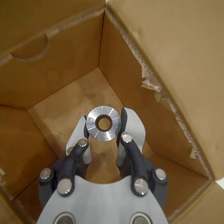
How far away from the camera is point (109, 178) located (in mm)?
265

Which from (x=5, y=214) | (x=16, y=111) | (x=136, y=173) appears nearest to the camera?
(x=136, y=173)

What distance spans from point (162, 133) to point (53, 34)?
0.235 metres

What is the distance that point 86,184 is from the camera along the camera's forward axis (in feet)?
0.196

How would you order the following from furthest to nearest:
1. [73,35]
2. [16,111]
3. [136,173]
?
[16,111] → [73,35] → [136,173]

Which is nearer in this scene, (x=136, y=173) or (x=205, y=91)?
(x=136, y=173)

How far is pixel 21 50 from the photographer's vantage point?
117 millimetres

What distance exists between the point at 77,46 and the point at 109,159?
265 millimetres

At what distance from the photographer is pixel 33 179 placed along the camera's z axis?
0.491ft

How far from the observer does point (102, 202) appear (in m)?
0.055

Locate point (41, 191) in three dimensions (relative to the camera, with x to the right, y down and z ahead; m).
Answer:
(-0.044, 0.050, 0.058)

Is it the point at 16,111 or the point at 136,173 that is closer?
the point at 136,173

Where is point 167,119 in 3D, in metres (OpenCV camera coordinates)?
(0.085, 0.015, 0.166)

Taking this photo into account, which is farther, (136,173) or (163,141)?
(163,141)

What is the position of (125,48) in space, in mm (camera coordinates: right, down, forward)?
(19, -93, 154)

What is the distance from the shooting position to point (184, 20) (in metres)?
0.124

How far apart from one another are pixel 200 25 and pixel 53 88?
282 millimetres

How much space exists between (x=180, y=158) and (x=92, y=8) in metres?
0.282

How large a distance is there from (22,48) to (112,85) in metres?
0.197

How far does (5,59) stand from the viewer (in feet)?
0.367

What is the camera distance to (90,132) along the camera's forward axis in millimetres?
105

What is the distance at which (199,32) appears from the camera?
12.4cm

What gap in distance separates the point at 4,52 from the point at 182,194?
1.042ft
